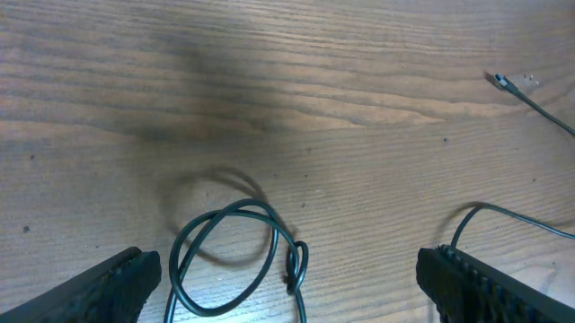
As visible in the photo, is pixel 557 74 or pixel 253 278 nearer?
pixel 253 278

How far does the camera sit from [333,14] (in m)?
0.285

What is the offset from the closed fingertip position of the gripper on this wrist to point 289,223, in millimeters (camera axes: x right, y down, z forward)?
(1, 15, 135)

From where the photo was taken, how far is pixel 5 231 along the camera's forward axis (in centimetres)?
17.2

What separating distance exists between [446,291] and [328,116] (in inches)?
7.66

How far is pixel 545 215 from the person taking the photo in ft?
1.089

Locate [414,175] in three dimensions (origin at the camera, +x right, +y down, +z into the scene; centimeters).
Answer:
(12.0, 1.3, 28.0)

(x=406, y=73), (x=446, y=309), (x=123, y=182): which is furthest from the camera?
(x=406, y=73)

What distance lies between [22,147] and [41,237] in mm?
58

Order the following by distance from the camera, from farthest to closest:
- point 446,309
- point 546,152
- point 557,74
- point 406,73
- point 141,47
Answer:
point 557,74 > point 546,152 > point 406,73 > point 141,47 > point 446,309

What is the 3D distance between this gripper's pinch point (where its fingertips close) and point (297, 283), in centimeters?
13.6

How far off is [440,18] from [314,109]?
212 millimetres

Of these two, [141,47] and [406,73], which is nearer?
[141,47]

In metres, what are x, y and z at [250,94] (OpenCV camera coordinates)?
(-0.033, -0.055, 0.240)

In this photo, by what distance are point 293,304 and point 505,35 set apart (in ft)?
1.368

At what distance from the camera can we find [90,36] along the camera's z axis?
20.8 cm

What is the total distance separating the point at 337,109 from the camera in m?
0.265

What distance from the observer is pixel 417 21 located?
32.3 centimetres

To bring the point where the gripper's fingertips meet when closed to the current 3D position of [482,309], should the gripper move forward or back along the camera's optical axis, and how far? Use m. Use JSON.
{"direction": "back", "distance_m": 0.027}

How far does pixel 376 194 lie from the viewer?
10.30 inches

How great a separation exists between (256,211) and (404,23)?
0.847 feet

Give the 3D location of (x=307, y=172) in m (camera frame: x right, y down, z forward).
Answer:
(0.015, 0.009, 0.243)

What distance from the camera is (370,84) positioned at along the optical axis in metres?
0.283

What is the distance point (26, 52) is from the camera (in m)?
0.193

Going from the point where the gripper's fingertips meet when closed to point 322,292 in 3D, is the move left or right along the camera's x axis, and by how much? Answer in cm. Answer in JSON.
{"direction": "right", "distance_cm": 2.6}

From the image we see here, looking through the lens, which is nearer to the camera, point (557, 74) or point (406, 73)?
point (406, 73)

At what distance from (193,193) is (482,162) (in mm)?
298
